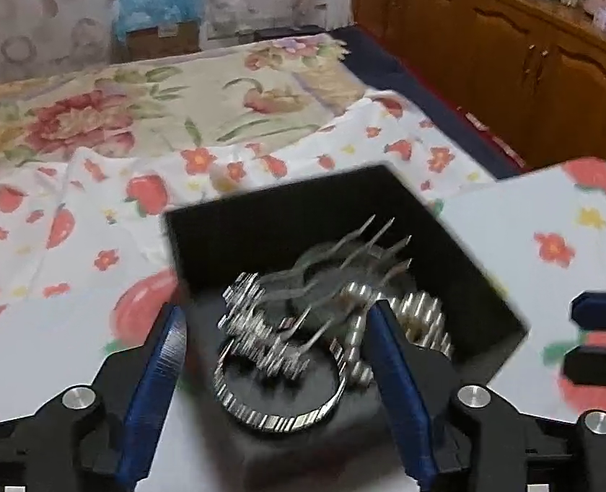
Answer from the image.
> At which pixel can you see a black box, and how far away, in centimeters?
(466, 280), 20.4 centimetres
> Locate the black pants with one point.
No black pants in this image.
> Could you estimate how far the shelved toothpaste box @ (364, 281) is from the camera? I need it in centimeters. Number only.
No shelved toothpaste box visible.
